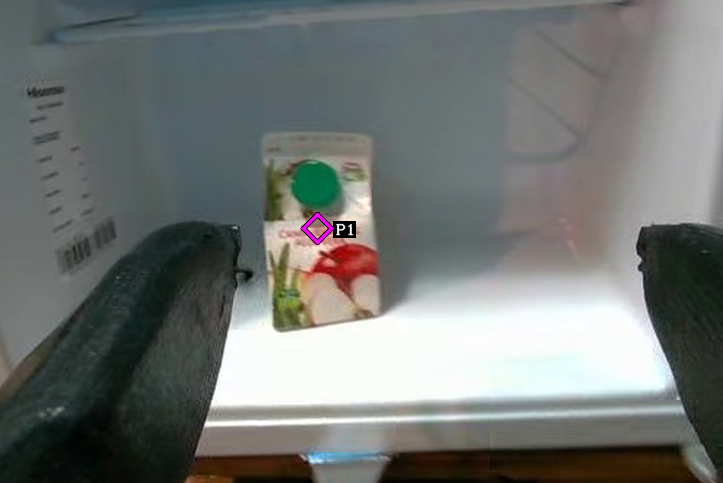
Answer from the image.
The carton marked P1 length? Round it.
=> 0.12m
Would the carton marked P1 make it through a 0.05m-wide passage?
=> No
